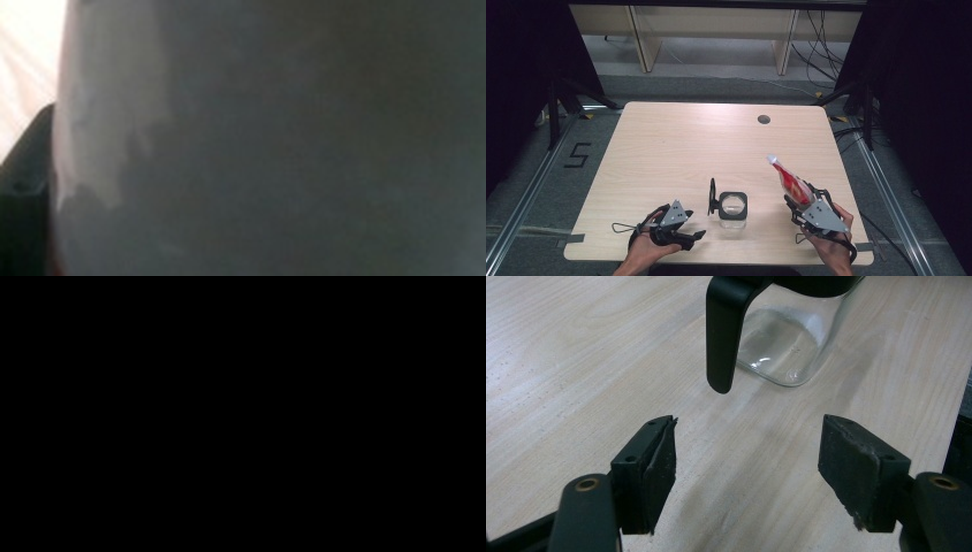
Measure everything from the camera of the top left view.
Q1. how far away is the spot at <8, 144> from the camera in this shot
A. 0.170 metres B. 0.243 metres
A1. B

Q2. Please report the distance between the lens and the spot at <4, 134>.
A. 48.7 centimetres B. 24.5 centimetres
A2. B

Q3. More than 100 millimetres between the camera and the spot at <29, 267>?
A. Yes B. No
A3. B

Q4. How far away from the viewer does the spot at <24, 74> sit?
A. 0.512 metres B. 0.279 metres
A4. B

